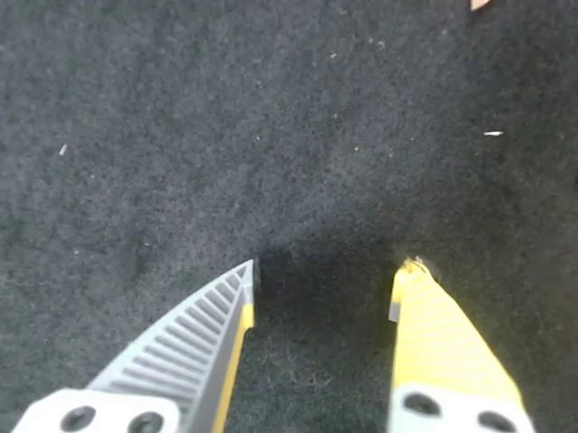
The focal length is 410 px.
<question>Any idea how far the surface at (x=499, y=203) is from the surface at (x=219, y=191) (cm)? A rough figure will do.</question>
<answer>Around 8 cm, point to point.</answer>
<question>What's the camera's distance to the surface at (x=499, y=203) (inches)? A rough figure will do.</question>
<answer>5 in from the camera.</answer>
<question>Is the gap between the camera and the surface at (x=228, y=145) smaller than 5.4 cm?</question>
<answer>no</answer>
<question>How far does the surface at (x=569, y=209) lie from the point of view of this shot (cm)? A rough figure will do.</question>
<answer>That's 12 cm.</answer>
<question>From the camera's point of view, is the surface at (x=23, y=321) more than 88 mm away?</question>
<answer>yes</answer>
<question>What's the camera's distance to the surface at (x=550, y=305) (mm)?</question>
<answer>The camera is 132 mm from the surface at (x=550, y=305).</answer>
